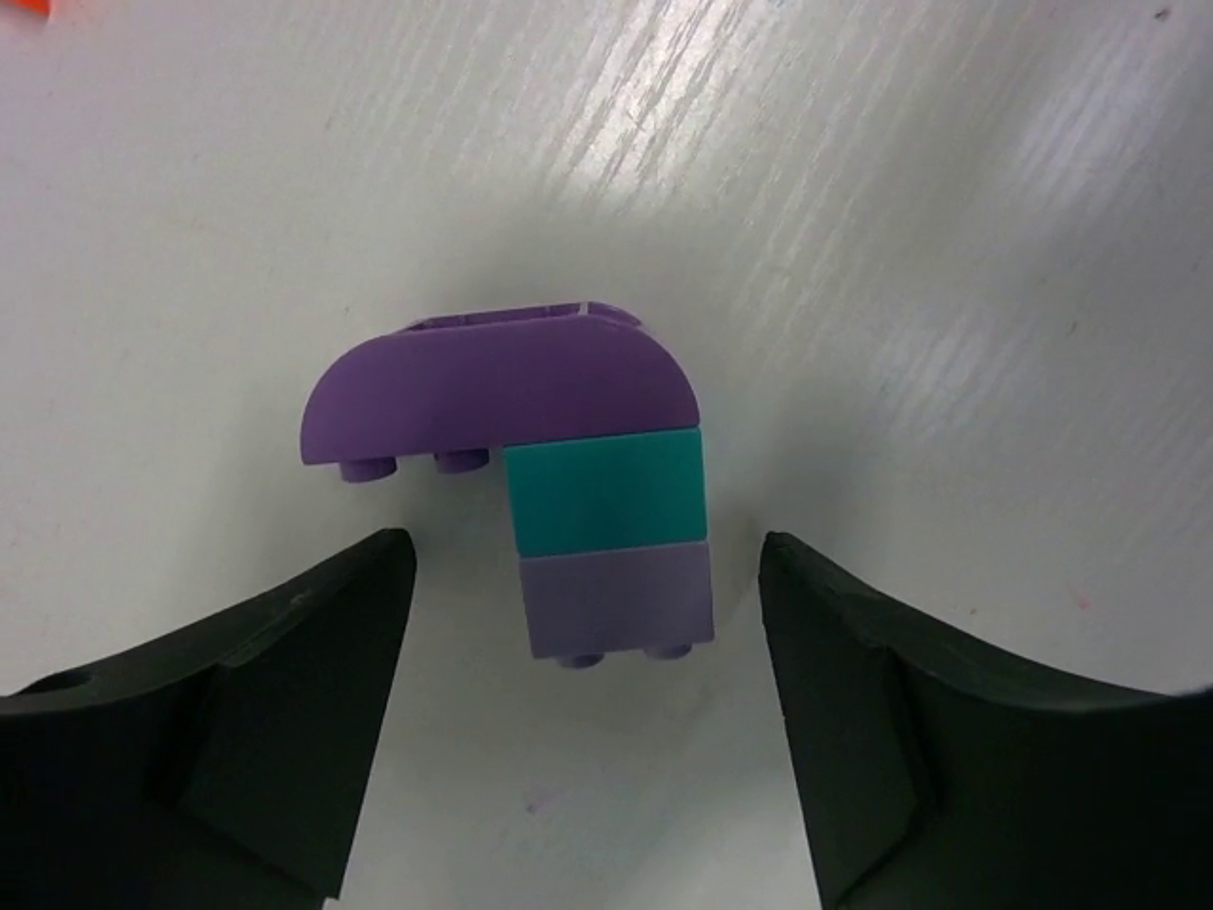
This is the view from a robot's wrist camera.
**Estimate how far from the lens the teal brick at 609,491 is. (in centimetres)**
11.9 centimetres

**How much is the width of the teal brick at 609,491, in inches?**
0.7 inches

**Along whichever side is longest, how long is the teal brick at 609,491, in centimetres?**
3.1 centimetres

